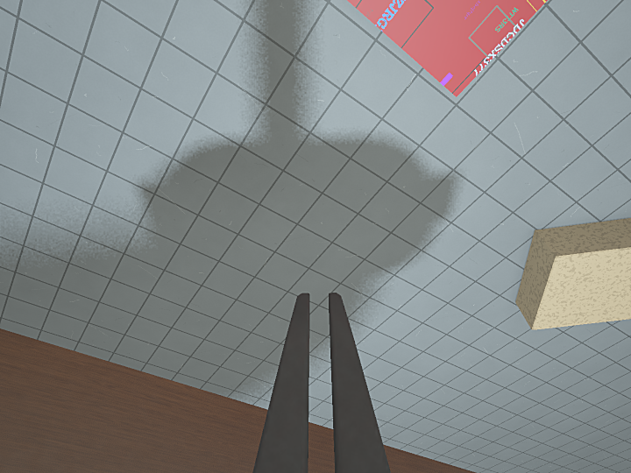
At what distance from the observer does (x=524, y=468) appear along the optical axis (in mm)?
545

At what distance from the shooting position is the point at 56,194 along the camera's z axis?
0.25m

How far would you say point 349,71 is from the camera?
0.21 metres

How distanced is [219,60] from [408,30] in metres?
0.10

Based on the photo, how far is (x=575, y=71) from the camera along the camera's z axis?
21.4 centimetres

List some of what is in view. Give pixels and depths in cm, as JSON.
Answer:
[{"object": "box", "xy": [577, 275], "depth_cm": 26.9}]

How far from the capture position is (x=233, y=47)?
20.1cm

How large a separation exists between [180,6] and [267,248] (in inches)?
6.13

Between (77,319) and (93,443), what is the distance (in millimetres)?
2539

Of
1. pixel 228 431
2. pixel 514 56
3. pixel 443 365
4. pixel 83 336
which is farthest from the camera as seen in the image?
pixel 228 431

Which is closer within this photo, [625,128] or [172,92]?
[172,92]

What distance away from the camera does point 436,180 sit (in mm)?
253

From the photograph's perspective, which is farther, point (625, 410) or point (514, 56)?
point (625, 410)

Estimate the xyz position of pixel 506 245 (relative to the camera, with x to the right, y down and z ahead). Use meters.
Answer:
(0.142, 0.007, 0.291)

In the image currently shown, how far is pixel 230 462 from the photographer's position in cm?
251.5

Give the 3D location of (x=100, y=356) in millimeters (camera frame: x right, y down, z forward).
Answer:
(-195, 109, 355)

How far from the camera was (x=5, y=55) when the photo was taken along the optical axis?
199 millimetres

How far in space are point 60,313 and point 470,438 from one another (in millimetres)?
470
